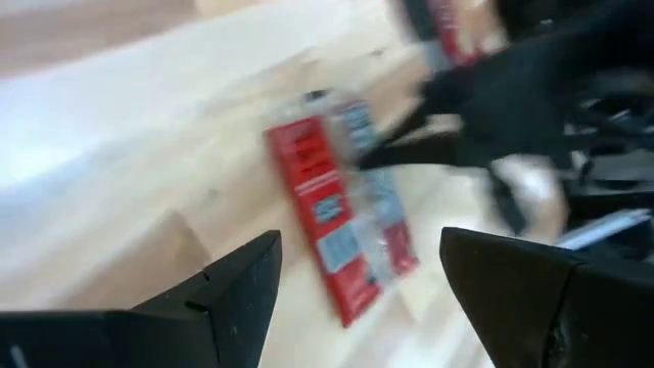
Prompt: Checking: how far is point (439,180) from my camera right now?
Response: Somewhere near 40.5 cm.

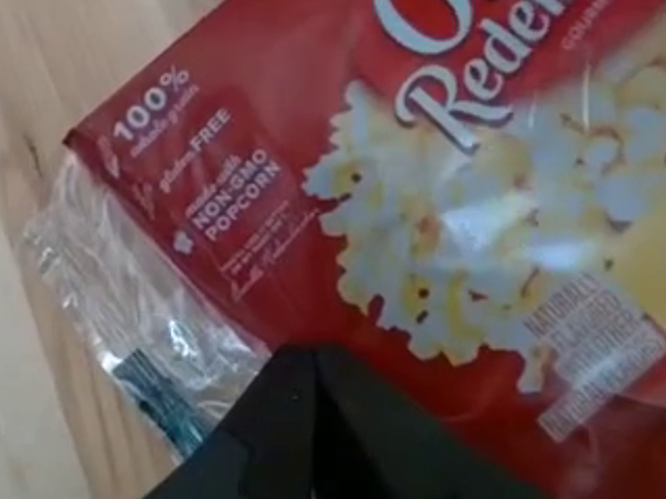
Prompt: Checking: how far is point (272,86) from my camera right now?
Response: Somewhere near 10.8 cm.

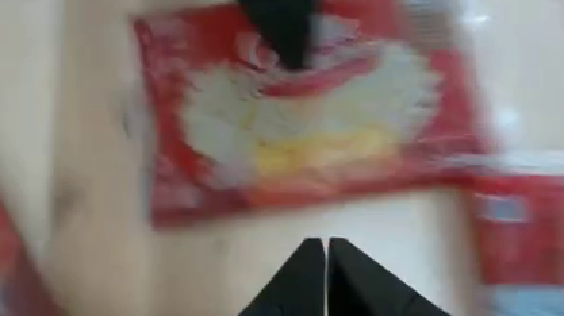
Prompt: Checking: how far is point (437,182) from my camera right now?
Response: Somewhere near 20.0 cm.

